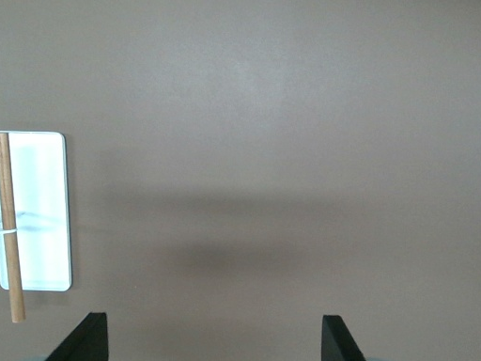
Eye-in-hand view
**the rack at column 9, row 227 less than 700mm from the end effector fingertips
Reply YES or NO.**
YES.

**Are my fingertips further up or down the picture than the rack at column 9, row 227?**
Down.

